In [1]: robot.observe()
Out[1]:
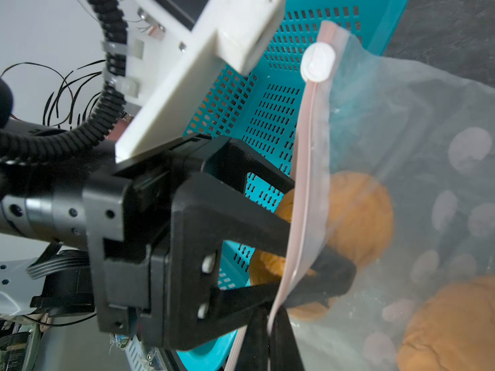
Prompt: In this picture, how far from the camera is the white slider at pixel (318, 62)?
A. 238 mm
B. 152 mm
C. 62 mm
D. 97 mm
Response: D.

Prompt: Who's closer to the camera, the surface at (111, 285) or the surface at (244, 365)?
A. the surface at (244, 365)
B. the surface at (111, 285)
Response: A.

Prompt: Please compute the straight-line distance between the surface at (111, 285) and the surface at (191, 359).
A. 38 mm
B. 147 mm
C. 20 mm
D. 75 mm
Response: B.

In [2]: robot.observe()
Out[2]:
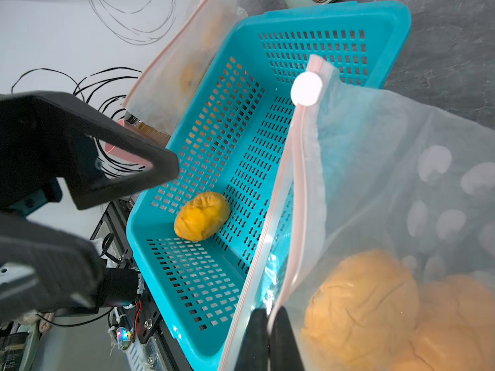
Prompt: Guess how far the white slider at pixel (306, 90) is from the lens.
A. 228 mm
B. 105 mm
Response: B.

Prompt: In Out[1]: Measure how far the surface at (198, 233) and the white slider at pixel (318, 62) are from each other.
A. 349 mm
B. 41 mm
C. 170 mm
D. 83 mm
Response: D.

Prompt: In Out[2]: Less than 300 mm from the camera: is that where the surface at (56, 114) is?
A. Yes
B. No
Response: A.

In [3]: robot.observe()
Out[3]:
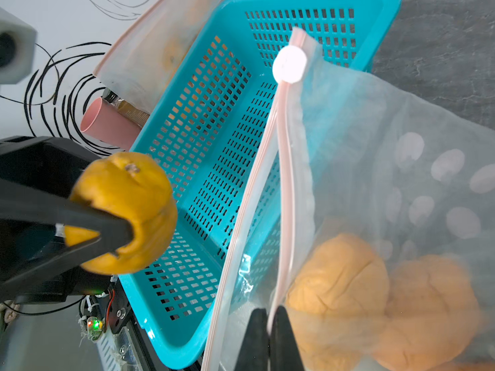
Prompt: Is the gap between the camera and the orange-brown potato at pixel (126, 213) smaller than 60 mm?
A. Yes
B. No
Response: B.

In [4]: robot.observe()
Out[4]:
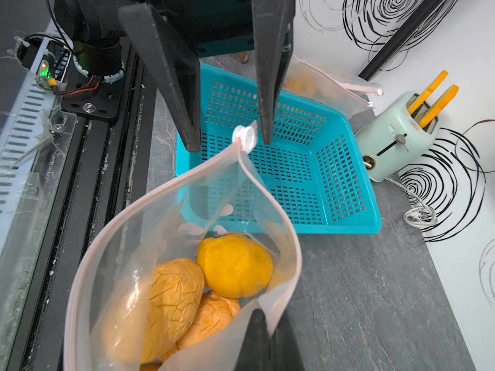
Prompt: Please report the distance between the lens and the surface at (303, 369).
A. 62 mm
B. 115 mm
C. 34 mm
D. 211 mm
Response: A.

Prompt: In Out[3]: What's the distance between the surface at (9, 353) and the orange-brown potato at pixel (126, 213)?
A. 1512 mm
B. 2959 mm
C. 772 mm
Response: C.

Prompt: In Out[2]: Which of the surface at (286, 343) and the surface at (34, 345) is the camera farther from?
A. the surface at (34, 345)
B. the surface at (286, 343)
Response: A.

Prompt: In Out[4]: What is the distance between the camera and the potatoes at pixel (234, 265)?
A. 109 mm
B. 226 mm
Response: B.

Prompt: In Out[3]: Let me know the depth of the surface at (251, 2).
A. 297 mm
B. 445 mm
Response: A.

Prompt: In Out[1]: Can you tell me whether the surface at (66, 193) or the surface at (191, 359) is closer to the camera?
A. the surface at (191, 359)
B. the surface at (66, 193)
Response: B.

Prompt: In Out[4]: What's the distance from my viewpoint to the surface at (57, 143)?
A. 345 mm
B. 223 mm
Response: A.

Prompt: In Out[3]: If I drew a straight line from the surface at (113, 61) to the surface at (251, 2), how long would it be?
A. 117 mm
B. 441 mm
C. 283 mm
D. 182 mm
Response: D.

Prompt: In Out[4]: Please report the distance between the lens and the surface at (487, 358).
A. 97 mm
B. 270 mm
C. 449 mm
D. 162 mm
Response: C.

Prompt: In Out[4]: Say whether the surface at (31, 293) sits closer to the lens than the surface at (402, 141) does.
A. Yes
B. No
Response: A.

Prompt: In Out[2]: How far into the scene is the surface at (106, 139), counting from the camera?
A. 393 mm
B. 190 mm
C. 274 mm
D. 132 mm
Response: D.

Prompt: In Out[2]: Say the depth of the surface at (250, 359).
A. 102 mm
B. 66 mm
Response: B.

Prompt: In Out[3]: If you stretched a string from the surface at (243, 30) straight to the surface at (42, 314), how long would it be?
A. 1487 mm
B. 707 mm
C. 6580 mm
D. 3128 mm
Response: B.

